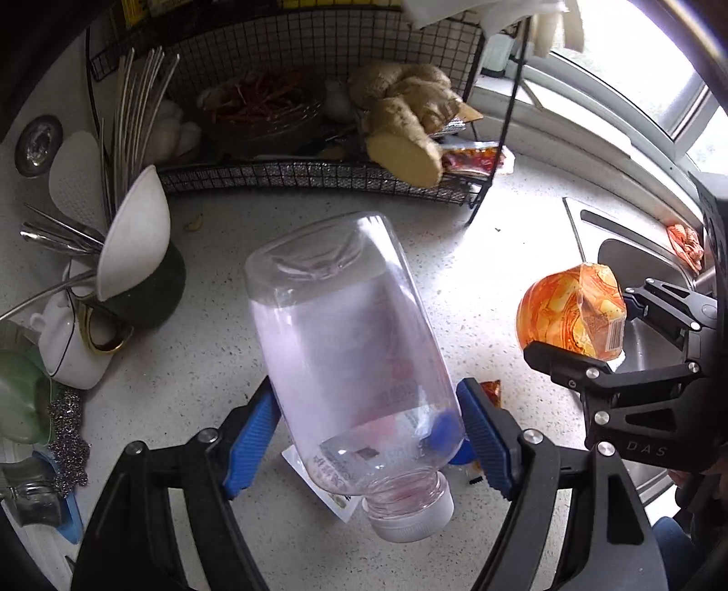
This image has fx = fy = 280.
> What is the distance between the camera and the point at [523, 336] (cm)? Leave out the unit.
14.4
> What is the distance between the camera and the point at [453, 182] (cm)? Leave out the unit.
21.2
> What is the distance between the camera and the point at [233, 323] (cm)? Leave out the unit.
20.3
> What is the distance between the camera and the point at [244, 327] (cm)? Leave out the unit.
20.2
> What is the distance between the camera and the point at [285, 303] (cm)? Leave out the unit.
10.3
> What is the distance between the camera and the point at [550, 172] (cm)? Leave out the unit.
28.4
